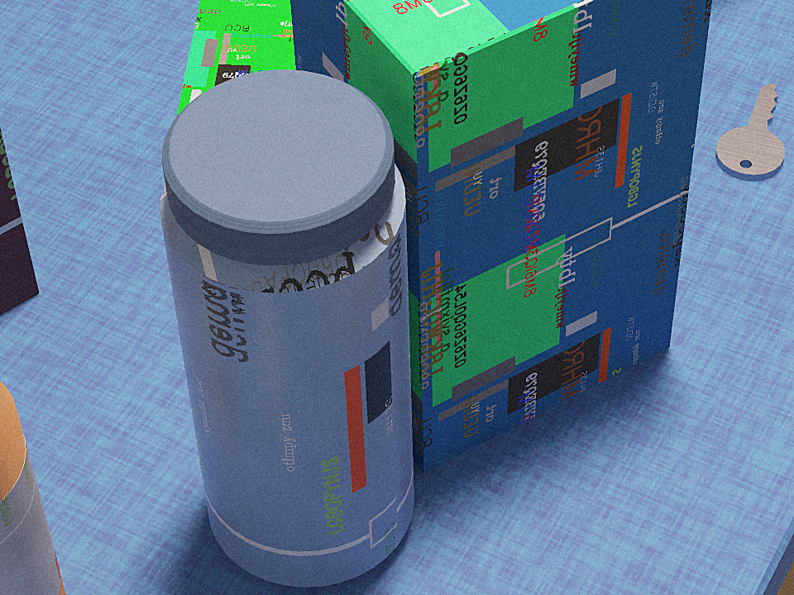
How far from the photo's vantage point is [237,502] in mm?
555

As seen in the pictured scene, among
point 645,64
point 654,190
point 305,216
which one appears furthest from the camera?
point 654,190

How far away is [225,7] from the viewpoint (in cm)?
69.8

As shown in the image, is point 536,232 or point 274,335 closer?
point 274,335

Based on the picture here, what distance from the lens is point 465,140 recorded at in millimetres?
514

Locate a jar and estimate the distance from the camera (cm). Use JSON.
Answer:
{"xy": [294, 321], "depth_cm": 49.0}

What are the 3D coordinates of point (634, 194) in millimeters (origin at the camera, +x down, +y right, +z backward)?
(-29, 67, -572)

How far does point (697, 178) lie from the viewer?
689 millimetres

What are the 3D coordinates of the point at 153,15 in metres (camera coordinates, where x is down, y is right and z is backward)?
(-0.104, -0.090, -0.750)

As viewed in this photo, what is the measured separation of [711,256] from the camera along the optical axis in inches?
26.18

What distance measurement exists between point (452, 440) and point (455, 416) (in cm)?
1.1

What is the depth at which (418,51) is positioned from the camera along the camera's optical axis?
493 millimetres

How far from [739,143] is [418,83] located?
23.4cm

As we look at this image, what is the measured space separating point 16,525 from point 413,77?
0.156 m

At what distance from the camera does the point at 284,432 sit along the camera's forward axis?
1.715ft

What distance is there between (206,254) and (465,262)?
0.090 metres

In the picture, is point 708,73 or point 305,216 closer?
point 305,216

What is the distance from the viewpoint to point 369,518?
1.844ft
